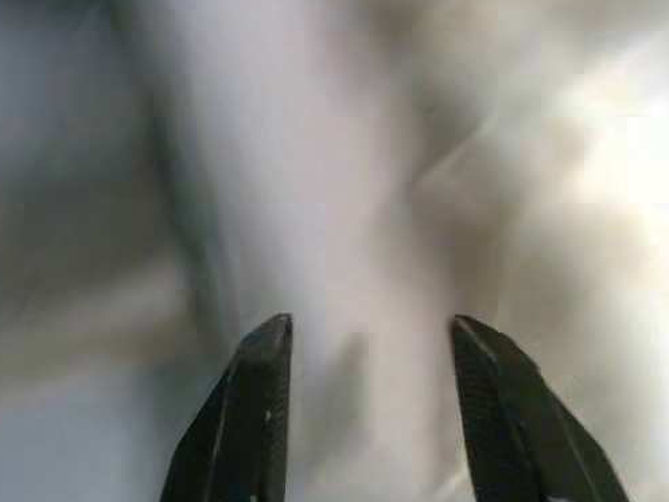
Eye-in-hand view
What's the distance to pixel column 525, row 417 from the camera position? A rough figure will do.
Approximately 8 centimetres.
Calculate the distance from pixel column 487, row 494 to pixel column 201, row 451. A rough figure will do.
About 5 centimetres, straight-line.
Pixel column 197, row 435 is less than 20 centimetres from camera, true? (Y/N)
Y
